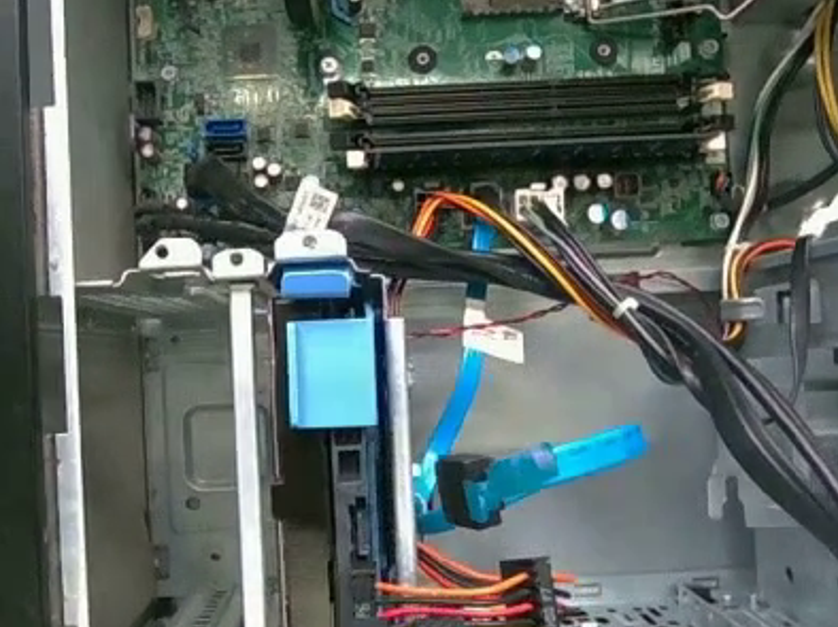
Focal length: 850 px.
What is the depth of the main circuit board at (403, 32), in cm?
34.9
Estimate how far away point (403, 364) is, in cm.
21.7
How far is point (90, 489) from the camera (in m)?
0.270
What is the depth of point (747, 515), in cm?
30.1
